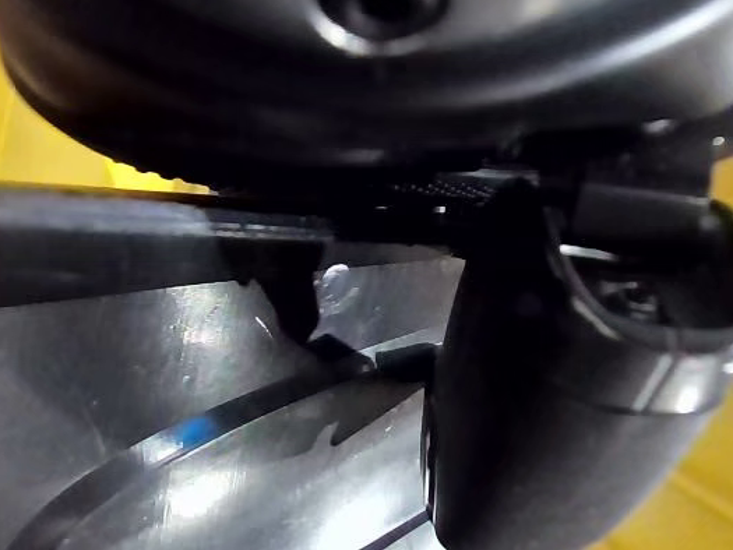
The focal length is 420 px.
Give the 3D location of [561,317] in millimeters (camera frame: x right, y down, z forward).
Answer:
(24, 5, 50)

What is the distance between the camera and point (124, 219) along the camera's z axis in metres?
0.066

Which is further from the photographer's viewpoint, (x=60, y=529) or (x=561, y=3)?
(x=60, y=529)

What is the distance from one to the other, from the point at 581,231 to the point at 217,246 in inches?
2.29

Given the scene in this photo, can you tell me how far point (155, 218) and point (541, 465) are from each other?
7.0 centimetres

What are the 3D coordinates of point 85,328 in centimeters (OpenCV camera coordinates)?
(-4.6, 0.9, 7.0)

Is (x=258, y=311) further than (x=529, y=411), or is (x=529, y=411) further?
(x=258, y=311)

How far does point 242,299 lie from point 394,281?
3.5cm

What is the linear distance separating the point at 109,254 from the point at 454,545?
0.082 meters

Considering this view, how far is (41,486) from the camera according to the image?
0.244 ft

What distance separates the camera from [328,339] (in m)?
0.096

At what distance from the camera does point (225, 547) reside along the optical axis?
0.105 m

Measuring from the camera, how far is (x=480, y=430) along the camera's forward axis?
0.066 meters

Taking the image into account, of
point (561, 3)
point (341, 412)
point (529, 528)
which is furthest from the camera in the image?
point (341, 412)

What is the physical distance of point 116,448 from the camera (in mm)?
79

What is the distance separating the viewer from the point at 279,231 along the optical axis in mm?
78

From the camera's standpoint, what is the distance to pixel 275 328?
0.286ft

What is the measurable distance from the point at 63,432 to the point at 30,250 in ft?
0.108

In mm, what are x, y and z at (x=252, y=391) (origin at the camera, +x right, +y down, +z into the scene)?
(-25, 25, 90)

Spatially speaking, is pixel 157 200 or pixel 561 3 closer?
pixel 561 3

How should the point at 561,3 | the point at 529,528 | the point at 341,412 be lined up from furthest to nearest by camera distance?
the point at 341,412, the point at 529,528, the point at 561,3

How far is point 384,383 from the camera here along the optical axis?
0.111m
